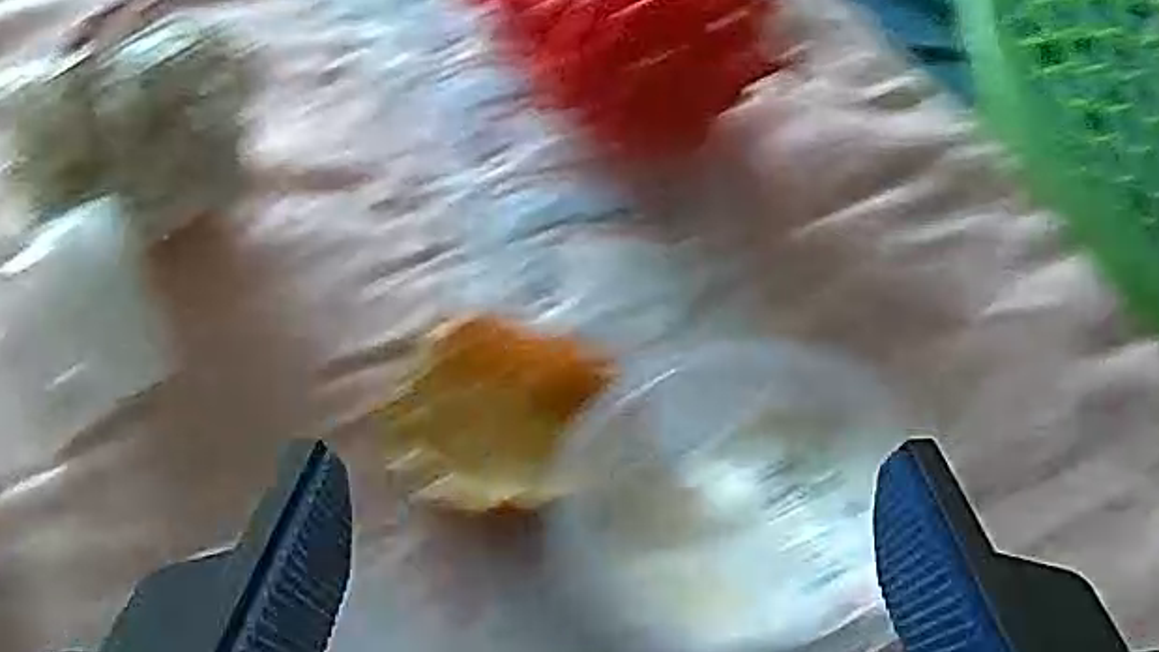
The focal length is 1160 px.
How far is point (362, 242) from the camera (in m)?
0.268
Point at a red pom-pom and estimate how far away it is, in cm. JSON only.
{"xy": [643, 44], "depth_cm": 25.8}
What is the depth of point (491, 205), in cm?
28.1
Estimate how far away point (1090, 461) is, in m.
0.238
